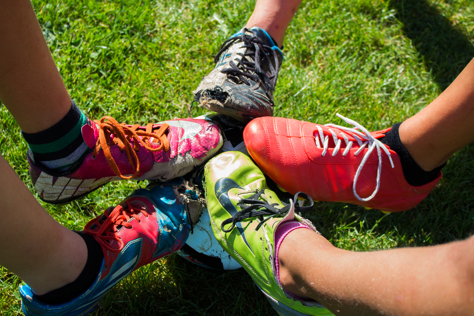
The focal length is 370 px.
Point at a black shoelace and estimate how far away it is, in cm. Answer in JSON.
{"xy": [264, 209], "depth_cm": 41.4}
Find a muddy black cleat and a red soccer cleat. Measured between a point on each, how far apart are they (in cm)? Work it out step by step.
Muddy black cleat: at (242, 76), depth ≈ 50.8 cm
Red soccer cleat: at (333, 163), depth ≈ 47.6 cm
Offset in the image plane ≈ 16.8 cm
Depth offset = 50.8 − 47.6 = 3.2 cm
Straight-line distance = √(offset in the image plane² + depth offset²) = √(16.8² + 3.2²) = 17.1 cm
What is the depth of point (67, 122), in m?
0.403
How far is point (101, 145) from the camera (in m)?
0.426
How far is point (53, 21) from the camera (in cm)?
65.0
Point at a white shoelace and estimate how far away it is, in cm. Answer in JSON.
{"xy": [361, 142], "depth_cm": 49.2}
